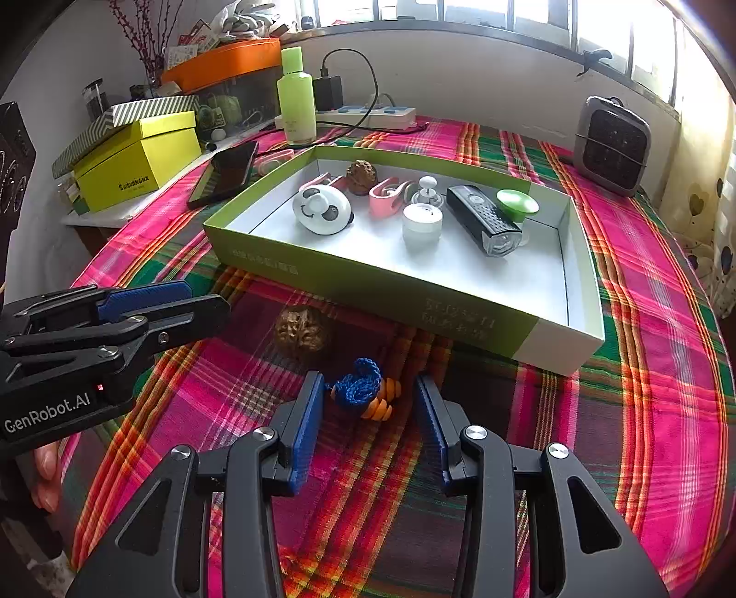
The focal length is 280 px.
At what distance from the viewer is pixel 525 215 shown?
6.38 inches

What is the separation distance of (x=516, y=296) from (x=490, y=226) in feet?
0.15

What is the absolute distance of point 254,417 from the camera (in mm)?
120

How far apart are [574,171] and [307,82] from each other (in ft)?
1.32

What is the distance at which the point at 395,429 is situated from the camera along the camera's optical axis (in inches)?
4.51

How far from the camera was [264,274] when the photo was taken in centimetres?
17.1

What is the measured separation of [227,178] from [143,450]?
290 mm

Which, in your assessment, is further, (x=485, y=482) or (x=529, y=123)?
(x=529, y=123)

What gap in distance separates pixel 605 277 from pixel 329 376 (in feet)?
0.70

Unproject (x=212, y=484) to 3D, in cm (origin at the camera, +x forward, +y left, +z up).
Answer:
(6.1, 4.4, -5.1)

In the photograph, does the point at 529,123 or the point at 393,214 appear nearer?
the point at 393,214

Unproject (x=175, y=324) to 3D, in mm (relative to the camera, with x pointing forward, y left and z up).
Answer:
(94, 76, -6)

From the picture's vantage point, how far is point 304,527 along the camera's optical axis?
0.09m

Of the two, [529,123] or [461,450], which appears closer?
[461,450]

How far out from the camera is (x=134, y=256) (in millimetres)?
218

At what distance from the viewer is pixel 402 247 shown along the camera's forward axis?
18.6 cm

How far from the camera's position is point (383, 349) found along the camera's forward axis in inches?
5.50
